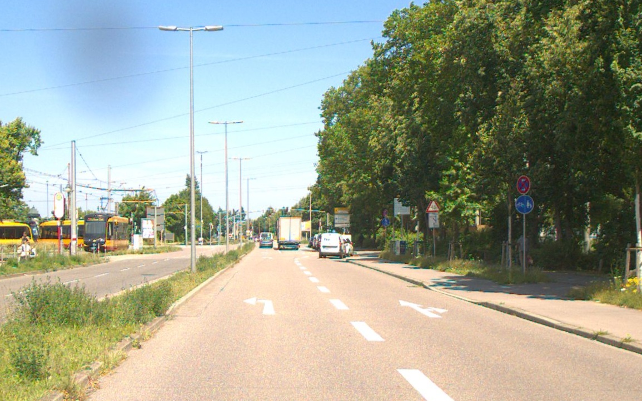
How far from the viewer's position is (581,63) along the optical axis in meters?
32.2

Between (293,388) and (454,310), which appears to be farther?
(454,310)

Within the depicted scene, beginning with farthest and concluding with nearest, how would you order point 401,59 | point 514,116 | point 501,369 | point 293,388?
point 401,59
point 514,116
point 501,369
point 293,388

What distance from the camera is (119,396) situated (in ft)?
27.7

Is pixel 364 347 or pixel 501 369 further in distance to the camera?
pixel 364 347

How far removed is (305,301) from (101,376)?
12.3 m

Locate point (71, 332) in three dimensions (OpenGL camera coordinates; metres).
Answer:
(-3.59, -1.81, -12.70)

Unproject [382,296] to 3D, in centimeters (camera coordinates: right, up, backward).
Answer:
(163, -245, -2393)

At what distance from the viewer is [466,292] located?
26.0 meters

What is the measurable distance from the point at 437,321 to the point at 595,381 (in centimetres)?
719

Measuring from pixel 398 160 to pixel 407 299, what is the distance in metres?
40.1

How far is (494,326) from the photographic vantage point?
642 inches

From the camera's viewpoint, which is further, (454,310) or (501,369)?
(454,310)

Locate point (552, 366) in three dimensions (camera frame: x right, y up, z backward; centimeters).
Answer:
(280, -193, -1101)

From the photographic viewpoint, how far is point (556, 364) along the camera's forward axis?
443 inches

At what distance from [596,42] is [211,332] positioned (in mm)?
19996

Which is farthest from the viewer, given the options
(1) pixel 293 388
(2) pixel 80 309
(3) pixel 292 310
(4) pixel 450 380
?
(3) pixel 292 310

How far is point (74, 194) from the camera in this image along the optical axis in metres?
56.5

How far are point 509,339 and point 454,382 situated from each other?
465 cm

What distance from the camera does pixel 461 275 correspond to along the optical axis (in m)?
34.8

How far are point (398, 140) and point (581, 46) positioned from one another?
33771 millimetres

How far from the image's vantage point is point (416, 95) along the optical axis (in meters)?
58.2

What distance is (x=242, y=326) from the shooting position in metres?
15.1
